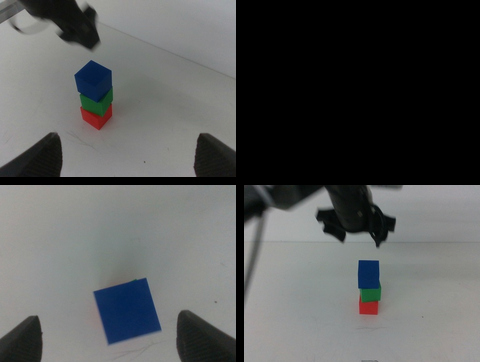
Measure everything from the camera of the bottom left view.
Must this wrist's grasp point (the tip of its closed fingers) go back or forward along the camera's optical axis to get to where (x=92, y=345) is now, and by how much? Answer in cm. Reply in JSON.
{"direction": "forward", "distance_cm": 20.9}

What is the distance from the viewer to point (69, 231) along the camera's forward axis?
34.9 cm

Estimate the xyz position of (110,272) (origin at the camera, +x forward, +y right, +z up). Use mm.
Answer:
(344, -12, 2)

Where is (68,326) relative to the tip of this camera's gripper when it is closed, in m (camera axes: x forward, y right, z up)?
(0.211, -0.072, -0.051)

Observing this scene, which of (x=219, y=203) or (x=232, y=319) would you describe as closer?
(x=232, y=319)

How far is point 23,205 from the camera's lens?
35.0 centimetres

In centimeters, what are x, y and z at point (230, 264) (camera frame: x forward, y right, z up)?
(35.0, 17.1, 1.3)

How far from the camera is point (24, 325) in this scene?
0.327 feet

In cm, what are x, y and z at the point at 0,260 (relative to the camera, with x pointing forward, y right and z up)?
(33.8, -18.3, 2.0)

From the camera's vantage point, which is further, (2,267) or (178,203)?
(178,203)

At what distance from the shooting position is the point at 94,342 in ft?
1.08

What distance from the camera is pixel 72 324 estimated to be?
331 millimetres

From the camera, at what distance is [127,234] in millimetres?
352

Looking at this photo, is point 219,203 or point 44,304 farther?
point 219,203

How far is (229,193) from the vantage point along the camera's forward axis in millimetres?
364

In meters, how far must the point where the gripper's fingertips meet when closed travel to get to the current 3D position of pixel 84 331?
0.22

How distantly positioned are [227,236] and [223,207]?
0.154ft

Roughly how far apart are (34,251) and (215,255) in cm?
28.0

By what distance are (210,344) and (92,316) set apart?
0.849ft

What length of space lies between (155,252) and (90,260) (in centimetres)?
10.2

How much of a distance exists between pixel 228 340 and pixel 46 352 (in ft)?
0.96

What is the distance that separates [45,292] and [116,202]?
0.18 meters

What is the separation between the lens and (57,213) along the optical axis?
351 mm

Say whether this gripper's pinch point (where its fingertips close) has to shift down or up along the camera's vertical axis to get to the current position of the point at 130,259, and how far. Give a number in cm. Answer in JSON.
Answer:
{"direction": "up", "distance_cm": 5.2}

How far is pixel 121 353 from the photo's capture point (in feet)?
1.07
